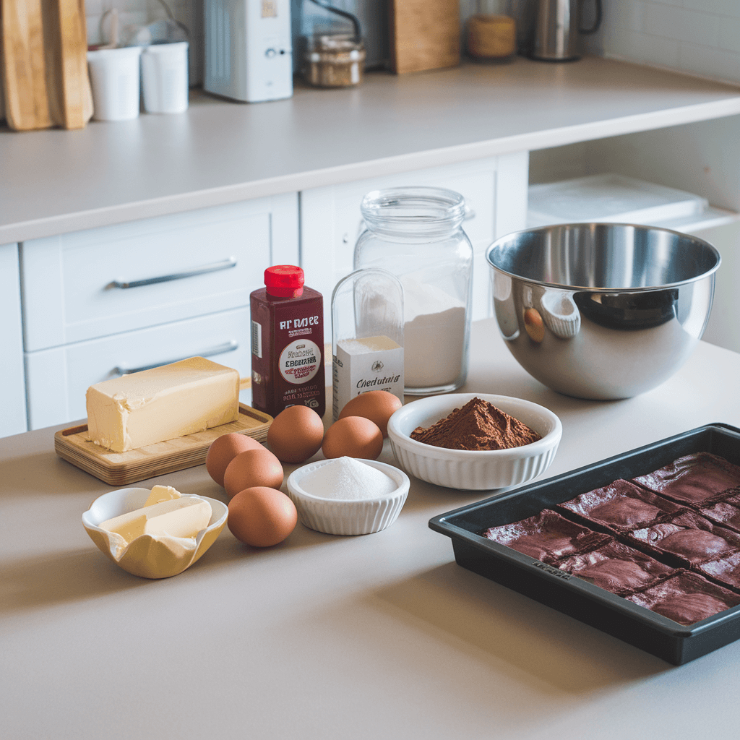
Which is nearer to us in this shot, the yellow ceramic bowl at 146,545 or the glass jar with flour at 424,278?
The yellow ceramic bowl
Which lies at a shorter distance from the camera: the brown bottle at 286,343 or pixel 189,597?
Pixel 189,597
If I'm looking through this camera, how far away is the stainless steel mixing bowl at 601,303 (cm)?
Around 161 cm
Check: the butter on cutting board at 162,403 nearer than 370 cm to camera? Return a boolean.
True
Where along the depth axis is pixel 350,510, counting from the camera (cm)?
Around 140 cm
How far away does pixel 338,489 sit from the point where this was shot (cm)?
Around 141 cm
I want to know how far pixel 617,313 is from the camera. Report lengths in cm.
Around 162 cm
